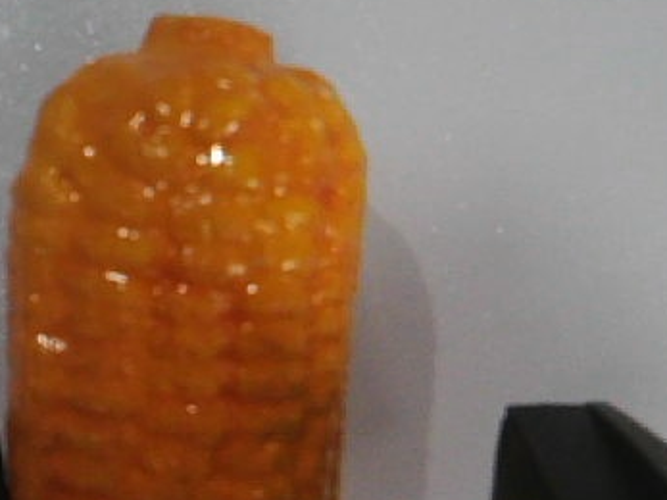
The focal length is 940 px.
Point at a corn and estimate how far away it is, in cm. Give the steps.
Location: (183, 258)
Endpoints: (10, 356), (344, 374)
Apparent span = √((344 − 10)² + (374 − 356)²) = 334 px
Actual span ≈ 3.9 cm
Depth = focal length × actual span ÷ apparent span = 940 × 3.9 ÷ 334 = 11.0 cm
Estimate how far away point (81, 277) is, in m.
0.105
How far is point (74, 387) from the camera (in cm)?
10.6
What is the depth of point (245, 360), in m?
0.106
